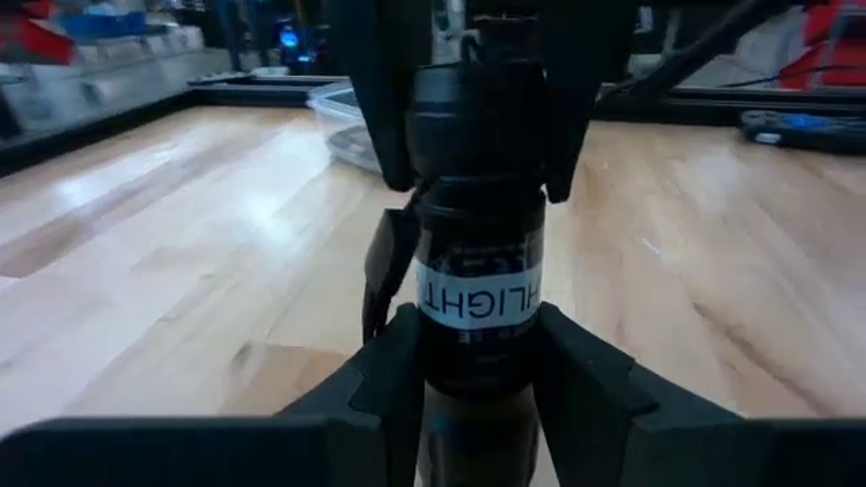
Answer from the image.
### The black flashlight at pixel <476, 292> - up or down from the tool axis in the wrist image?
Up

